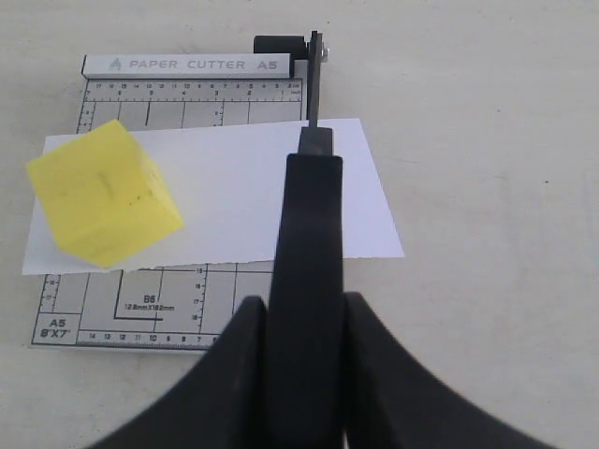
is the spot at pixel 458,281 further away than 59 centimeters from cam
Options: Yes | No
No

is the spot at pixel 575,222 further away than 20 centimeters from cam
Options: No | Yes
Yes

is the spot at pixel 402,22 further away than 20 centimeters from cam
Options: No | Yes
Yes

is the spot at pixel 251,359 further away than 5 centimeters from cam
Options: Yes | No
Yes

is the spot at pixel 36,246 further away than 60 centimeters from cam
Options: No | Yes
No

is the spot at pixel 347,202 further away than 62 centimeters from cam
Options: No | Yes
No

